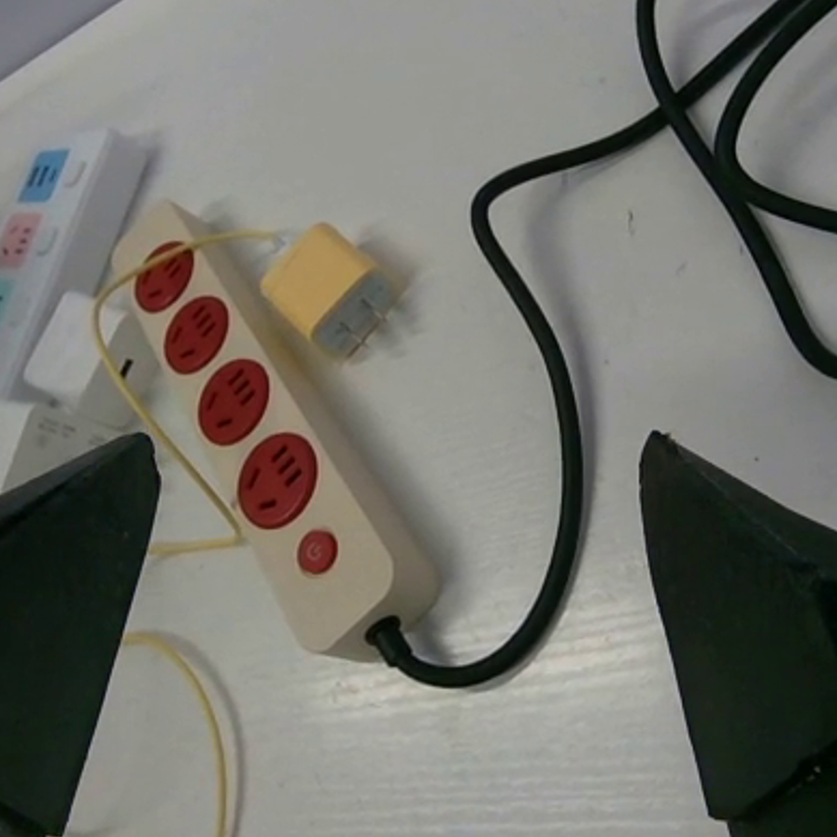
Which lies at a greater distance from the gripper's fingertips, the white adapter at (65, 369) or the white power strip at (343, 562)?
The white adapter
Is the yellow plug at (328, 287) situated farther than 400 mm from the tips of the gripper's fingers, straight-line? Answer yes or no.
No
